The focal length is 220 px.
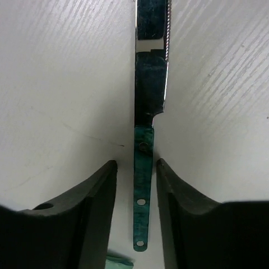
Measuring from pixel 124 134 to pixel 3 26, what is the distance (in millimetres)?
86

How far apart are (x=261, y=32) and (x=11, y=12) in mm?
129

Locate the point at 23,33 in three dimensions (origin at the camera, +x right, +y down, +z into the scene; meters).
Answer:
(-0.057, -0.052, 0.116)

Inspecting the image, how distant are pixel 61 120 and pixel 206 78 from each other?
9.0 centimetres

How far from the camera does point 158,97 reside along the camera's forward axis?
0.423 feet

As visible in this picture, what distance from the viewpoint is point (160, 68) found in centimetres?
12.1

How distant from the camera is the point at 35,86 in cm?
12.9

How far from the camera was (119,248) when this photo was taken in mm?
190

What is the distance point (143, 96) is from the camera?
129 millimetres

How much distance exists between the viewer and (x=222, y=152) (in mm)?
147

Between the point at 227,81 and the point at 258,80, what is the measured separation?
0.061ft

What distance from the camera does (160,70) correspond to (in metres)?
0.12

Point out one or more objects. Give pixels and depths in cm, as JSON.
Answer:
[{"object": "green-handled knife", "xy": [151, 84], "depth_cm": 12.5}]

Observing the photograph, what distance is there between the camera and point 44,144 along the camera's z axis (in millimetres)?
145

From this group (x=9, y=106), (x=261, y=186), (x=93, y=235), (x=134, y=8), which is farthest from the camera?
(x=261, y=186)

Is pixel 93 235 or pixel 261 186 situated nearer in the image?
pixel 93 235

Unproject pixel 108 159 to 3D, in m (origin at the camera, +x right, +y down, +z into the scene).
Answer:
(-0.018, 0.016, 0.150)

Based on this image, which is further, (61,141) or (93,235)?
(61,141)
